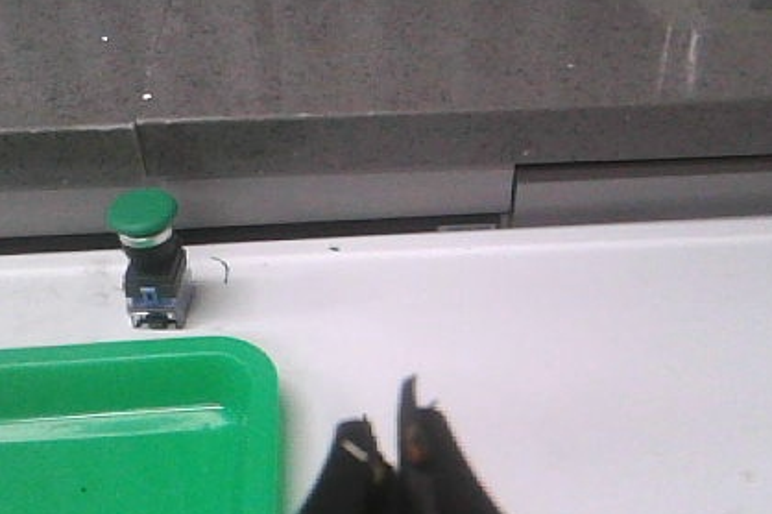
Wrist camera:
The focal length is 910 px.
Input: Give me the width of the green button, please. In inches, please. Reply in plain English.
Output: The estimated width of the green button is 1.4 inches.
